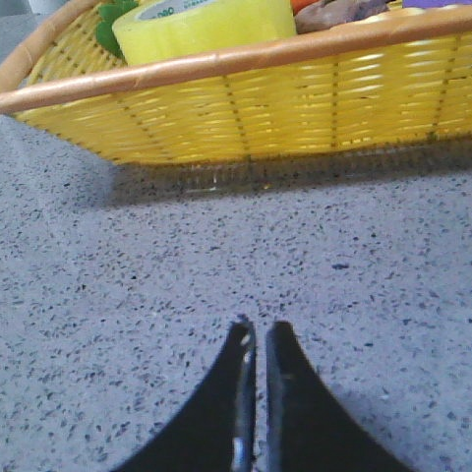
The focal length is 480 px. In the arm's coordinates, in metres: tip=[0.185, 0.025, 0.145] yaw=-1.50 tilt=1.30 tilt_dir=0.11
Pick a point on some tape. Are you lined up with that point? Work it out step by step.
Tape: at (203, 24)
Where the gripper would land if lowered vertically: (278, 434)
Offset right in the image ≈ -0.020 m
Offset up in the image ≈ 0.203 m
Image right, in the arm's axes = (cos(yaw), sin(yaw)) = (cos(-1.50), sin(-1.50)) = (0.071, -0.997)
Image up, in the arm's axes = (-sin(yaw), cos(yaw)) = (0.997, 0.071)
Move = offset right × image right + offset up × image up = -0.020 × (0.071, -0.997) + 0.203 × (0.997, 0.071) = (0.201, 0.034) m
New position = tip + move = (0.185, 0.025) + (0.201, 0.034) = (0.386, 0.059) m
Length of the move = √(0.201² + 0.034²) = 0.204 m
Lined up (within 0.02 m)? 0.204 ≥ 0.02, so no
